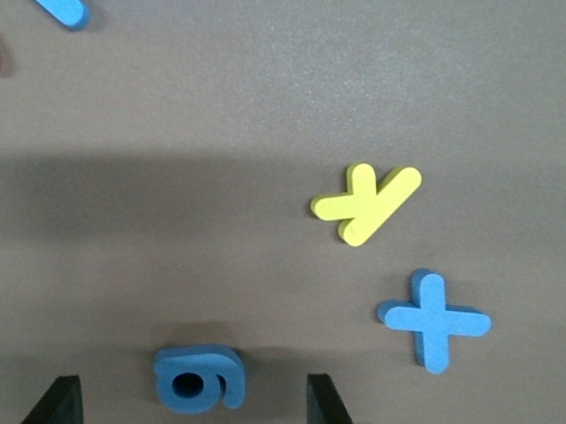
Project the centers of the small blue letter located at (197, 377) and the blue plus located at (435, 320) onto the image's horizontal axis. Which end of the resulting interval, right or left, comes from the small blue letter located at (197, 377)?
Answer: left
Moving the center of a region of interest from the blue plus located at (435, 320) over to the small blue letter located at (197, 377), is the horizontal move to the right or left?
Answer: left
